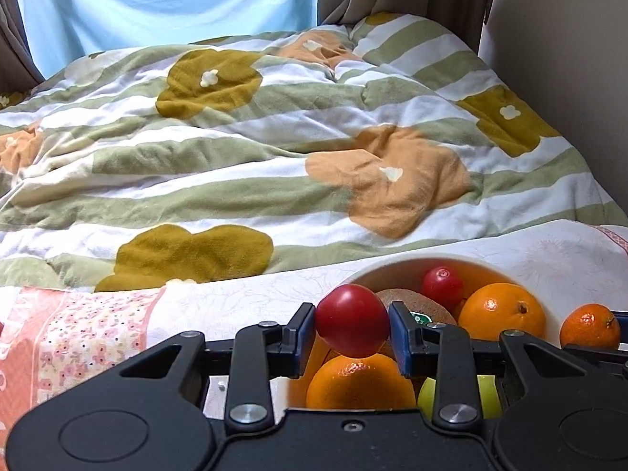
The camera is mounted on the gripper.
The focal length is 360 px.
Looking at the red tomato located at (x=352, y=326), how wide is it?
3.1 cm
Okay, the red tomato located at (x=352, y=326) versus the orange located at (x=359, y=381): which one's closer to the camera?
the red tomato
Work out how far the cream bowl located at (x=406, y=269) is from the camera's viewpoint.
23.8 cm
